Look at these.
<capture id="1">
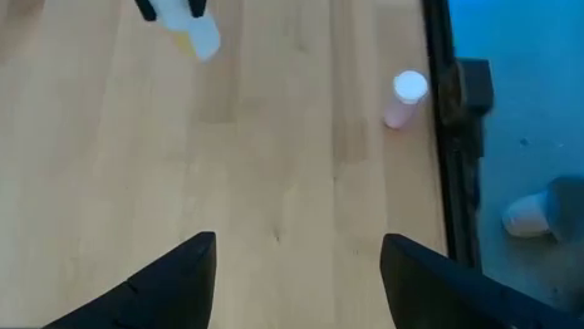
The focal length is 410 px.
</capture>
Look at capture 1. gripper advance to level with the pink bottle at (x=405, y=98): 0.239 m.
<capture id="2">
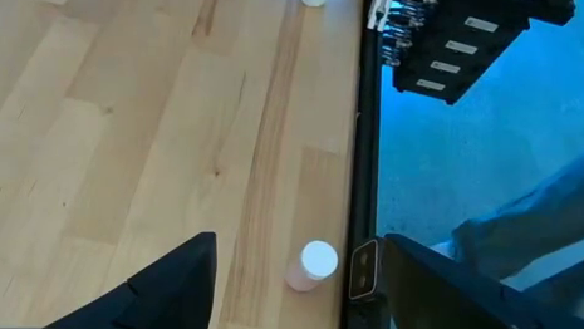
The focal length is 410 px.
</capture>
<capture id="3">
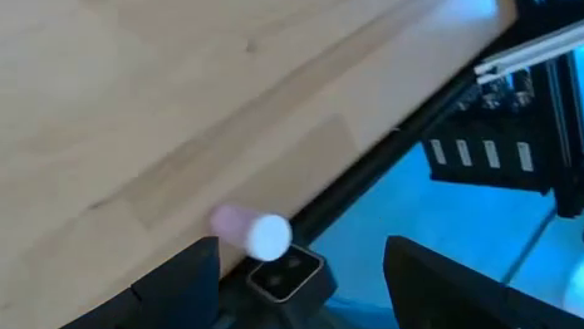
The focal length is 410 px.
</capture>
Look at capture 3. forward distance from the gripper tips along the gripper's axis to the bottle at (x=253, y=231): 0.108 m.
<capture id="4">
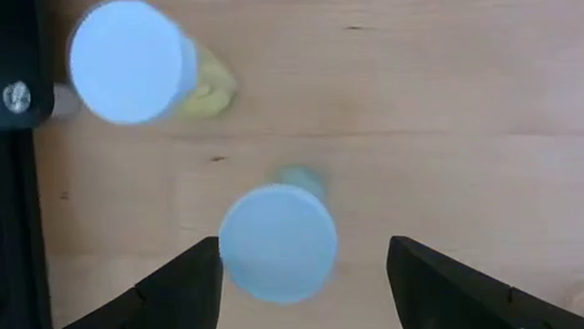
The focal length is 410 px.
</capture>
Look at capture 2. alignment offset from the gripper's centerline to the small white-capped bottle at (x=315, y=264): Right: 0.027 m, down: 0.095 m.
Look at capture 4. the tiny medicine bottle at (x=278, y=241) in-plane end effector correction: Left: 0.007 m, up: 0.013 m.
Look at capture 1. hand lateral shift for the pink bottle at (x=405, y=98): Right: 0.105 m.
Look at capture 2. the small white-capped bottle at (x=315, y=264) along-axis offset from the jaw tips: 0.154 m.
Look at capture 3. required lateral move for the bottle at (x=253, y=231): Left.
